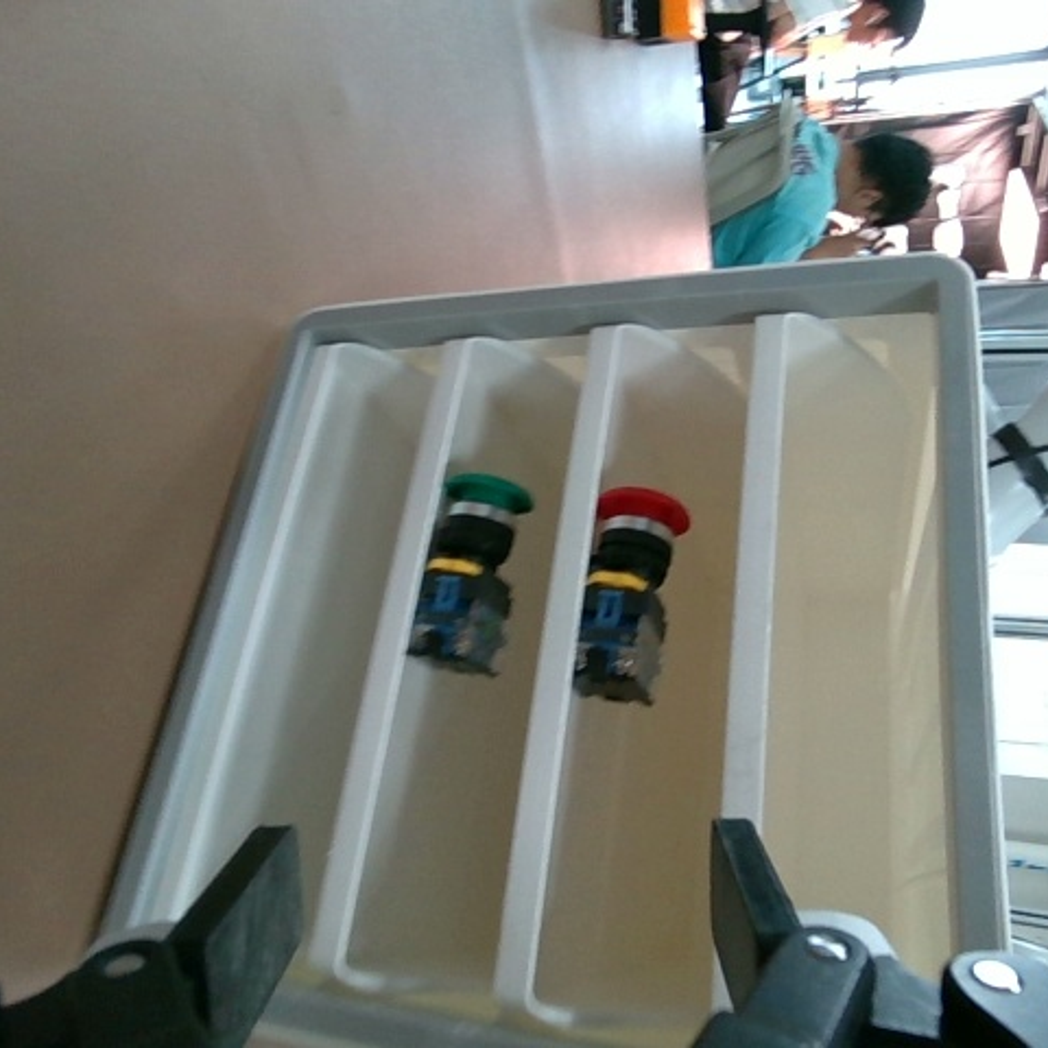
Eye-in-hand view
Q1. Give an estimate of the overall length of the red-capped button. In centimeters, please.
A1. 8.0 cm

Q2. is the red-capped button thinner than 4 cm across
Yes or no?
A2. Yes

